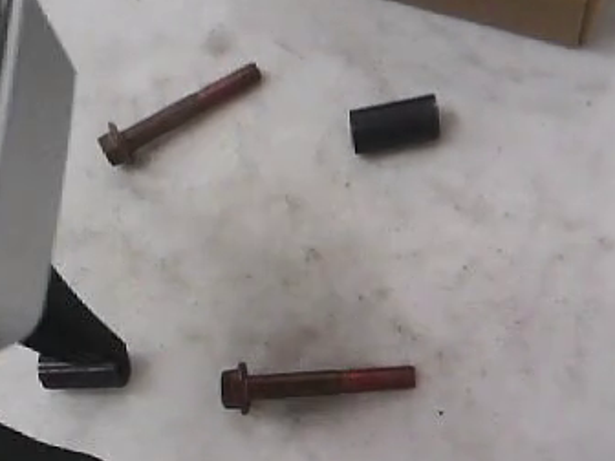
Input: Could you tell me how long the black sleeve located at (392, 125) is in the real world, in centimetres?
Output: 3.4 centimetres
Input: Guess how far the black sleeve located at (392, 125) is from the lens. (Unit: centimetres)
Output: 34.6 centimetres
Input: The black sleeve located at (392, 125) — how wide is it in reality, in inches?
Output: 0.7 inches
